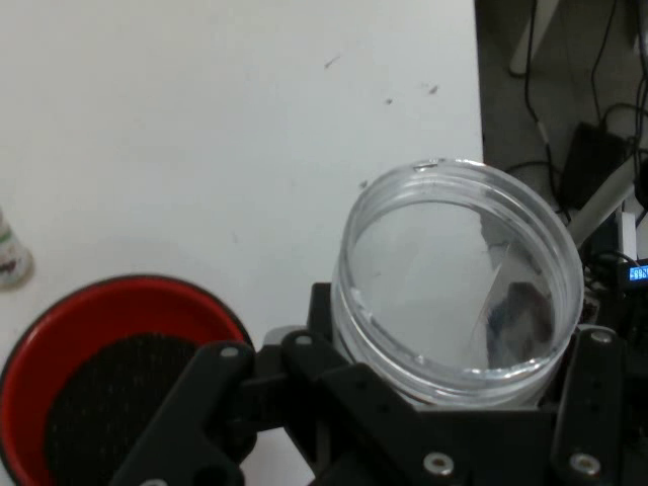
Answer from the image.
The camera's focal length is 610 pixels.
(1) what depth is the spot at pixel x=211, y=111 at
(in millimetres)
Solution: Estimated at 545 mm.
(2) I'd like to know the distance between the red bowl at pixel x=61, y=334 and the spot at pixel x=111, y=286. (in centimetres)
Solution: I get 4.3 cm.
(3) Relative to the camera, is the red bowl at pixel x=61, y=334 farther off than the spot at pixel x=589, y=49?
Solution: no
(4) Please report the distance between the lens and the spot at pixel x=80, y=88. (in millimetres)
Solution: About 547 mm from the camera.
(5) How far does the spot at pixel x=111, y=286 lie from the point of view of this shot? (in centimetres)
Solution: About 39.8 cm.
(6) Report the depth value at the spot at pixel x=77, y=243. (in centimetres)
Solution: I'd say 47.6 cm.
